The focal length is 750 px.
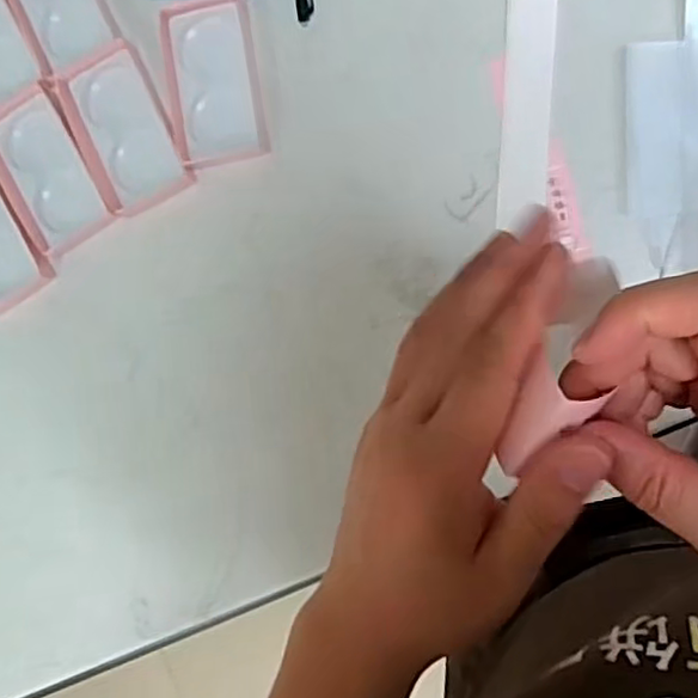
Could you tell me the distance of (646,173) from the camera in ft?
1.966

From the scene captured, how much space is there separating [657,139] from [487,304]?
41.9 cm

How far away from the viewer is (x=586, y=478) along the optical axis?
0.796 ft

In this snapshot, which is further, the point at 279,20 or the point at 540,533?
the point at 279,20

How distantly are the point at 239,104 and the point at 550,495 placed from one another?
545 mm

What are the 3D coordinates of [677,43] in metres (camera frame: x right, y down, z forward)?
(0.266, -0.248, 0.580)

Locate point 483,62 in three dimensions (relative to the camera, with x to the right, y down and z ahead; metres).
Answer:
(0.118, -0.250, 0.637)

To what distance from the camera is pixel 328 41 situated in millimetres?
672

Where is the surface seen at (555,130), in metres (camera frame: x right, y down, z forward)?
(0.177, -0.187, 0.623)

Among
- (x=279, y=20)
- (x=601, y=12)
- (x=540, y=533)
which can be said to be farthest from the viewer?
(x=279, y=20)

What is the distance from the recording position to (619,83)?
59.7 cm

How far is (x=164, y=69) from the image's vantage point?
27.45 inches

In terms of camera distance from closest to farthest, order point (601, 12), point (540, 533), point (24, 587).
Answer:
point (540, 533) < point (601, 12) < point (24, 587)

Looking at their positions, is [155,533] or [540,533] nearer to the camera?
[540,533]

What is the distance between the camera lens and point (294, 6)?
0.678 metres

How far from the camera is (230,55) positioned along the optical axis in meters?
0.688

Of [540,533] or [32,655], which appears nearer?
[540,533]

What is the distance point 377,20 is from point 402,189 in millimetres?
152

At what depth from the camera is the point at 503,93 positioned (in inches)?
24.95

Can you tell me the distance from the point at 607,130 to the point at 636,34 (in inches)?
3.18

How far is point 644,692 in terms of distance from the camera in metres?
0.310

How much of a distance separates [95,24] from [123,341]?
0.301 m

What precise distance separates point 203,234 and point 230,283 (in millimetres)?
51
